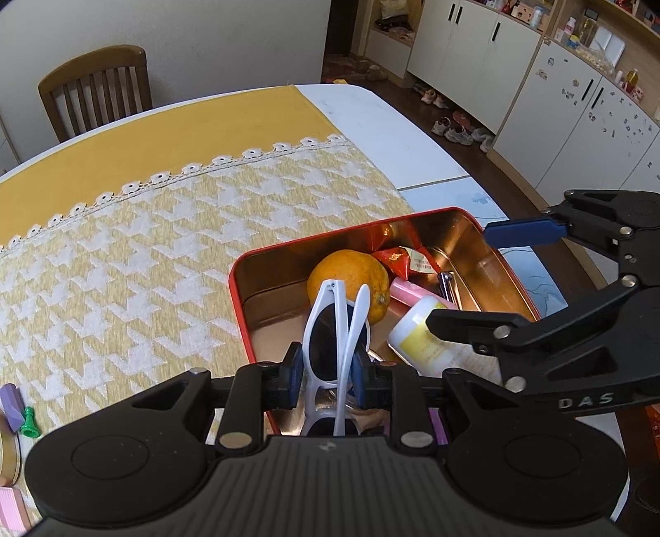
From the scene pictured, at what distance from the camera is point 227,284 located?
0.764 feet

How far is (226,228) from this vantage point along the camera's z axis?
261 millimetres

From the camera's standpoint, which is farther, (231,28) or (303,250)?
(231,28)

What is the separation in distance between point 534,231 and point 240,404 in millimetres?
173

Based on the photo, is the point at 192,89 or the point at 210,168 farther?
the point at 192,89

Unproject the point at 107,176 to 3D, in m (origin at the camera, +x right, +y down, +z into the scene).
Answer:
(-0.258, -0.116, 0.282)

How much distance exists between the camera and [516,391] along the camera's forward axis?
0.089 metres

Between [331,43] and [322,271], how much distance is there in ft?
9.975

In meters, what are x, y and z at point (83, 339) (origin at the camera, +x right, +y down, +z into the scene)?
(-0.196, 0.052, 0.188)

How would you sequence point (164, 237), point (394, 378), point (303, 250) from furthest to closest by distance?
1. point (164, 237)
2. point (303, 250)
3. point (394, 378)

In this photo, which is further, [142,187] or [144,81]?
[144,81]

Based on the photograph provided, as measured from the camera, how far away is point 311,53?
39.44 inches

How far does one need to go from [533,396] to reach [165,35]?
46.72 inches

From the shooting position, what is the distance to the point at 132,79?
0.664 metres

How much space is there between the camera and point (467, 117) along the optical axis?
186.8 cm

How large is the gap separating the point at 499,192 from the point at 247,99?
1669 mm

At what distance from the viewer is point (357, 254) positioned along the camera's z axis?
7.45 inches

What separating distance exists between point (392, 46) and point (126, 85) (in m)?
2.281

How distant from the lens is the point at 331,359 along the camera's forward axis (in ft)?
0.456

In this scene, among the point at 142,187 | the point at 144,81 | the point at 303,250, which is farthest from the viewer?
the point at 144,81

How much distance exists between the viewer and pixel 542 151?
1.381 m

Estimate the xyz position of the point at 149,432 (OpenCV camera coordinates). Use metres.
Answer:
(-0.041, 0.037, 0.056)

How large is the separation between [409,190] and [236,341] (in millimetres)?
237
